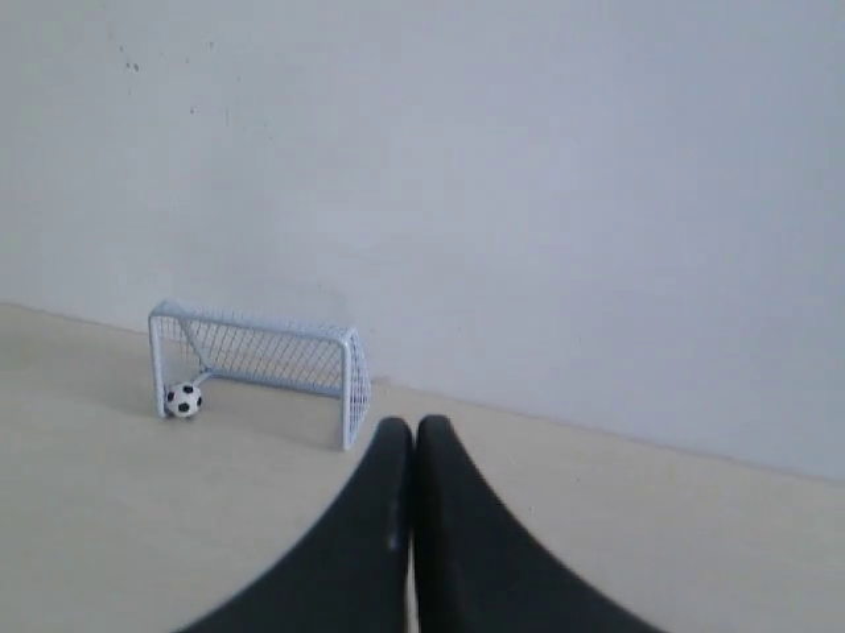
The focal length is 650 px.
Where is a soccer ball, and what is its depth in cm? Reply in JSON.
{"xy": [182, 401], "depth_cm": 66.5}
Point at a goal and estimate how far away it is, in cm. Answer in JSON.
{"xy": [198, 343], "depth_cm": 71.5}
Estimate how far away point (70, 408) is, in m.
0.68
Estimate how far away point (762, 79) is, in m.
0.52
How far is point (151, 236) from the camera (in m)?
0.77
